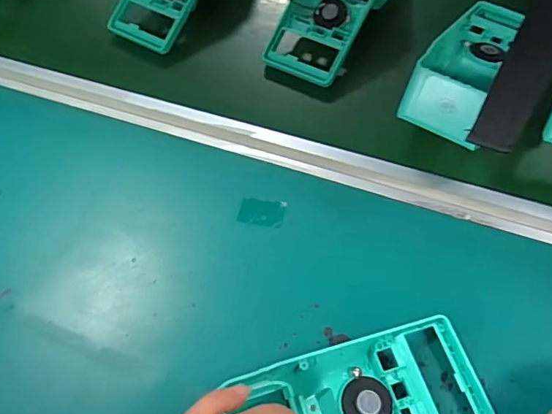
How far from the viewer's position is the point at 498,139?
24.1 centimetres

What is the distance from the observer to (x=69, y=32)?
0.683 m

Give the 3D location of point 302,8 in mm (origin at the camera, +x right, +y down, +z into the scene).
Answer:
(31, -203, 489)

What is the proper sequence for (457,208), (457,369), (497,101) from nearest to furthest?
(497,101)
(457,369)
(457,208)

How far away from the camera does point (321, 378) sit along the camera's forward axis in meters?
0.306

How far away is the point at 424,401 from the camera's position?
287 millimetres

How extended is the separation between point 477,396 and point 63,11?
68.6 cm

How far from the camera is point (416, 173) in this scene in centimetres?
40.7

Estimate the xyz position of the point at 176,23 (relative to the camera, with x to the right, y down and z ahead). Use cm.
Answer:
(-10.1, -19.2, 51.2)

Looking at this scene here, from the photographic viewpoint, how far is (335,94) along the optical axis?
1.518ft

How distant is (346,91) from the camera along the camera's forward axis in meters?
0.461

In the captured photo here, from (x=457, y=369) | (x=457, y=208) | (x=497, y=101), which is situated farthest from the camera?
(x=457, y=208)

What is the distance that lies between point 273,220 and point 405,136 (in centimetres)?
14.9

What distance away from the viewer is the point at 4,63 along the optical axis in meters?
0.511

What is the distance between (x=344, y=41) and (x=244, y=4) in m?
0.165

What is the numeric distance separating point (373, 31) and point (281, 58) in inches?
4.26

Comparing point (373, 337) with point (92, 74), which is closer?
point (373, 337)

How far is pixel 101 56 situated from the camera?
0.732m

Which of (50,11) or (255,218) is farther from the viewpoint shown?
(50,11)

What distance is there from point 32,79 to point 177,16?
16.0cm

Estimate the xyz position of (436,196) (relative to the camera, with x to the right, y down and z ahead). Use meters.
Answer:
(0.141, -0.009, 0.389)

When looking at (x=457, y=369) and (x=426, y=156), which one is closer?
(x=457, y=369)

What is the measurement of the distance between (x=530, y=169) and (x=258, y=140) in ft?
0.805
